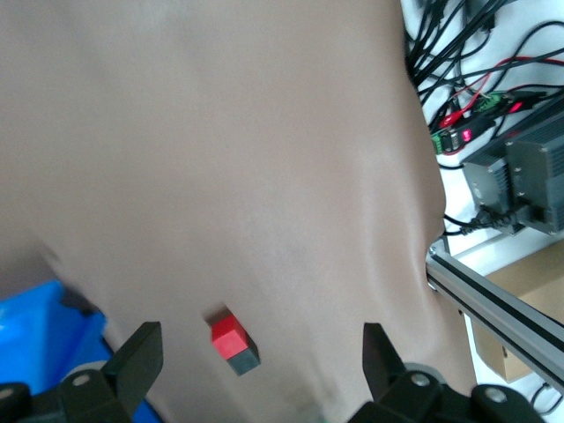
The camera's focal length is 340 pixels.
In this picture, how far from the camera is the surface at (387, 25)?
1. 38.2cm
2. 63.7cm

1

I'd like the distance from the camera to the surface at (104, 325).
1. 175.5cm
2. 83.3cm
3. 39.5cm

3

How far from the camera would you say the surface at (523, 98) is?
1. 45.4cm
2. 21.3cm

1

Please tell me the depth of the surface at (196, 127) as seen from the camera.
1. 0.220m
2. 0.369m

2

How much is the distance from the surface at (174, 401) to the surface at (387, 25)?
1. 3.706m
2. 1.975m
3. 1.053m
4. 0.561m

4

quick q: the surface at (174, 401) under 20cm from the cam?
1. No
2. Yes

1

